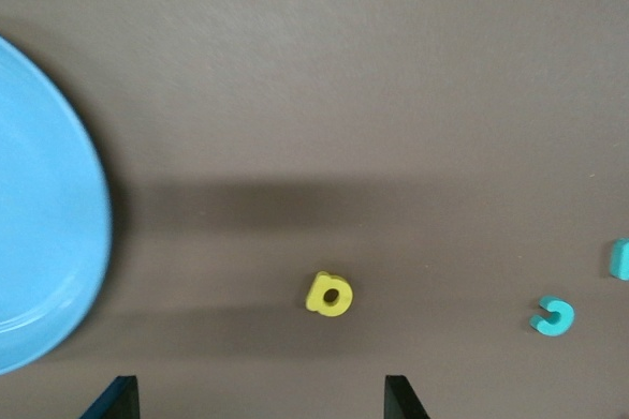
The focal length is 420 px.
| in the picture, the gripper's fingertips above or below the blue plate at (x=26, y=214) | Below. |
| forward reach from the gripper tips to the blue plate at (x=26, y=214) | 2.7 inches. |
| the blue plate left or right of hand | Left. |
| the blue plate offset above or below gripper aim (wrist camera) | 2.5 inches up. |
